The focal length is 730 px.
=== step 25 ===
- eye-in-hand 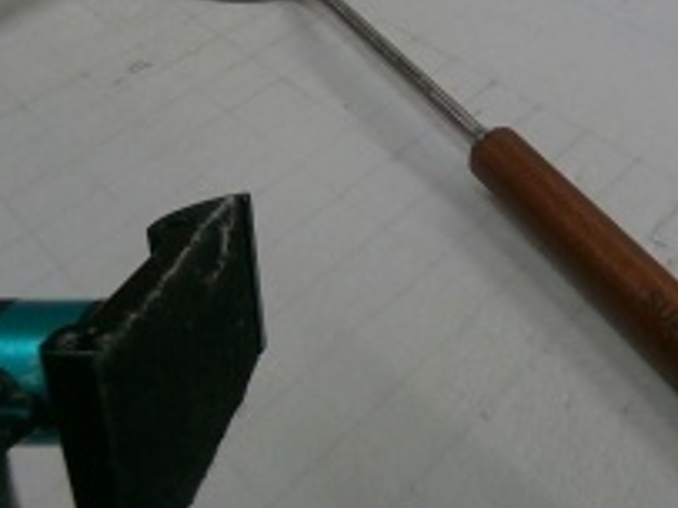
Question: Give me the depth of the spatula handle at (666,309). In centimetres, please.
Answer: 16.0 cm

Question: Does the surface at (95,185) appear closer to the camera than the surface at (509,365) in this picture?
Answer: No

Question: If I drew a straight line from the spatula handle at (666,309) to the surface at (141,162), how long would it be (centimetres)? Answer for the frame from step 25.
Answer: 16.7 cm

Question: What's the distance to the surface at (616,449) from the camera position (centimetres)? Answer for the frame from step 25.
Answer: 16.1 cm

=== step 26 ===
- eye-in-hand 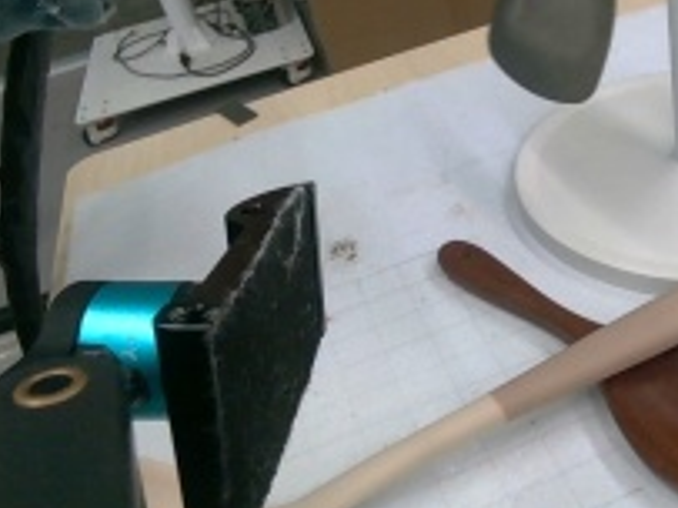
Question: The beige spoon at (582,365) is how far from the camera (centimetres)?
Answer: 29.0 cm

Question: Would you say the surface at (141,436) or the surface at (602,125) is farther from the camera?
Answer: The surface at (602,125)

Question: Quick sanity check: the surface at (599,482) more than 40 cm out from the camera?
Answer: No

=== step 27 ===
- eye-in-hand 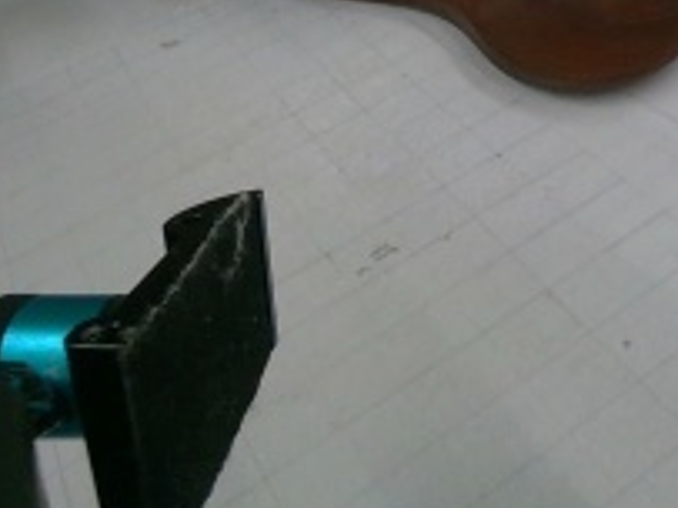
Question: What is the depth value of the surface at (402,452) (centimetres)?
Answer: 19.4 cm

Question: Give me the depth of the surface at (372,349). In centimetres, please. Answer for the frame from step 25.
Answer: 18.7 cm

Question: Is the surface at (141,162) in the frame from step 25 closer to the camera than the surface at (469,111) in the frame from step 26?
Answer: Yes

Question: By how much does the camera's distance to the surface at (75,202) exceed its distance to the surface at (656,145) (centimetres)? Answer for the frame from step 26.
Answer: 16.0 cm

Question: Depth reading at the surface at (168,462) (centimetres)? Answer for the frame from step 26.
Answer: 35.2 cm

